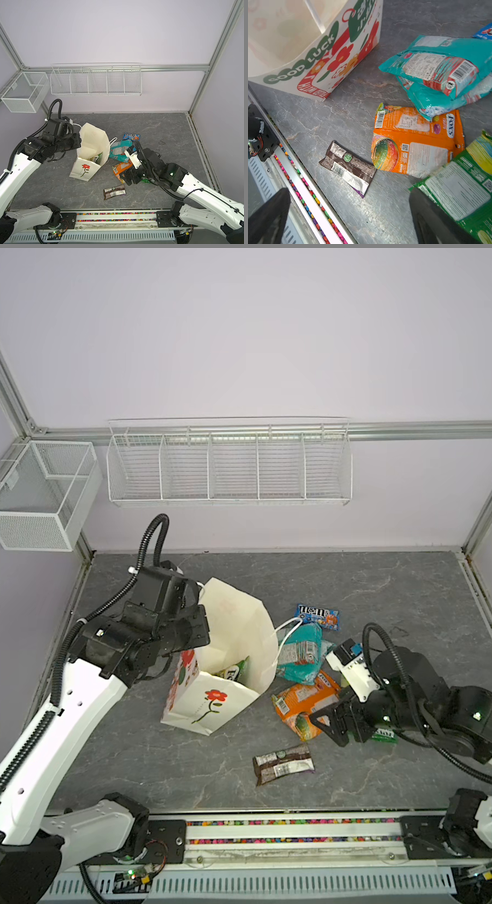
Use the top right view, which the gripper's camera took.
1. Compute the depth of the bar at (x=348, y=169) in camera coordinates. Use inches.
10.9
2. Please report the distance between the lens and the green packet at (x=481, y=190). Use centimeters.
21.9
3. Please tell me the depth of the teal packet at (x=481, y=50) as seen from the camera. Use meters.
0.238
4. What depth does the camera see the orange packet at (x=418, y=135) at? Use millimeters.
255
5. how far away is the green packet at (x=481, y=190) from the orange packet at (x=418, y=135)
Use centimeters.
10.4
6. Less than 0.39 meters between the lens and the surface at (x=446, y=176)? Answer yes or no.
yes
